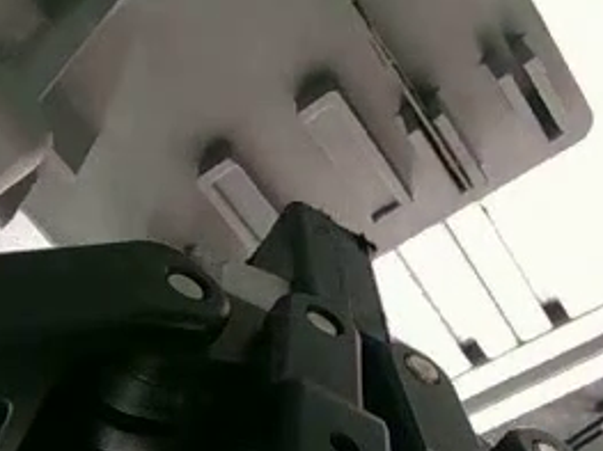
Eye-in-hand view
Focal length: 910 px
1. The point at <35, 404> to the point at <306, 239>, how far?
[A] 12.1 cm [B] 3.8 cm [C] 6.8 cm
C
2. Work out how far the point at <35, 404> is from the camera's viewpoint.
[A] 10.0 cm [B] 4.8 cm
A
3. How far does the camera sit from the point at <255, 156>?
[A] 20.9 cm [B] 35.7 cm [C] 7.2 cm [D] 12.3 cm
B
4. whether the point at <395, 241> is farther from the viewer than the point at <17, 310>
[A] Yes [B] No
A
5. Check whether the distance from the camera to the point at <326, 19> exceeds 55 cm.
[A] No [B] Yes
A
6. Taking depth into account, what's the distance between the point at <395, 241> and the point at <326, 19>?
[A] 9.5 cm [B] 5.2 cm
A
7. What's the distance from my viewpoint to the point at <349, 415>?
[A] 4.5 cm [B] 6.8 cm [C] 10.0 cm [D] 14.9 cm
C
